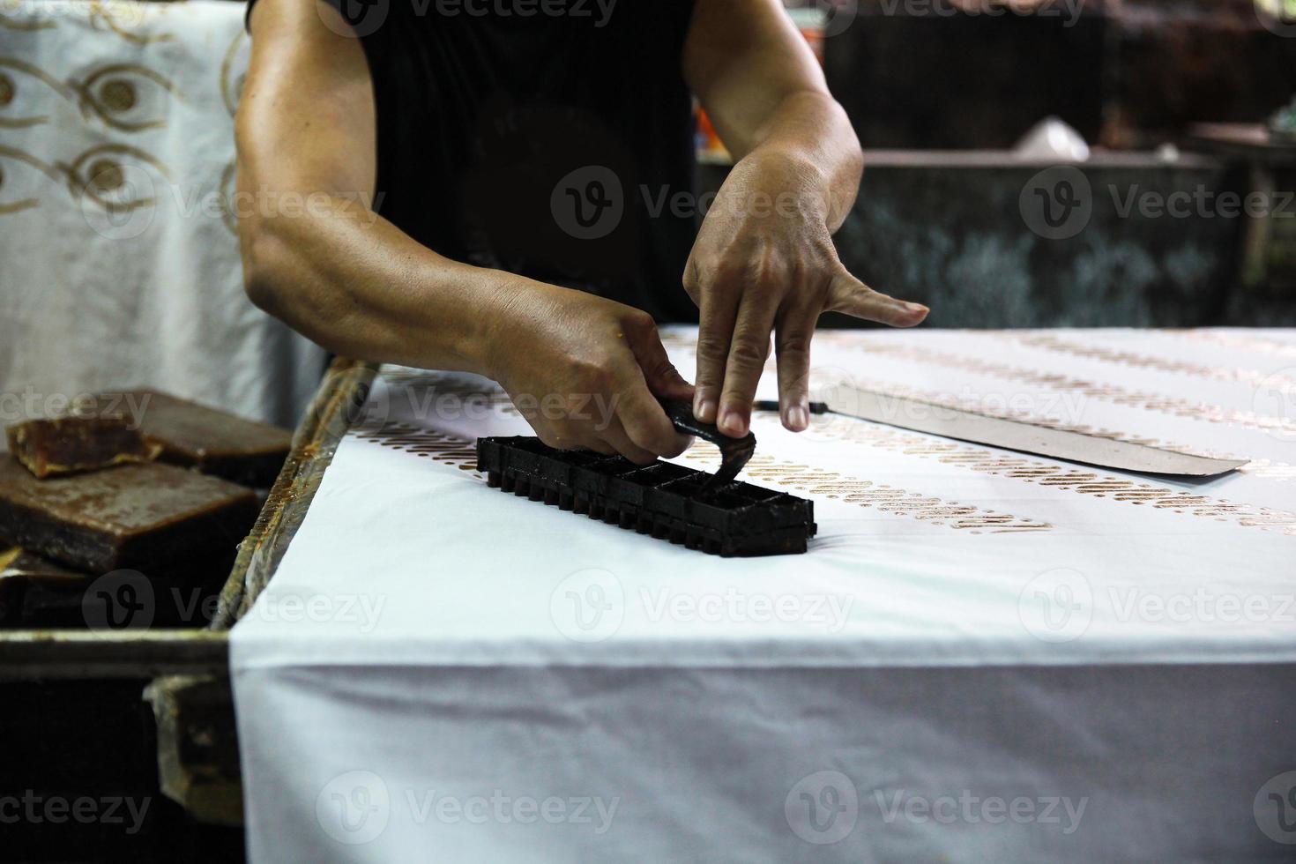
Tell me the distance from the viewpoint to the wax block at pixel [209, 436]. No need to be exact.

177 centimetres

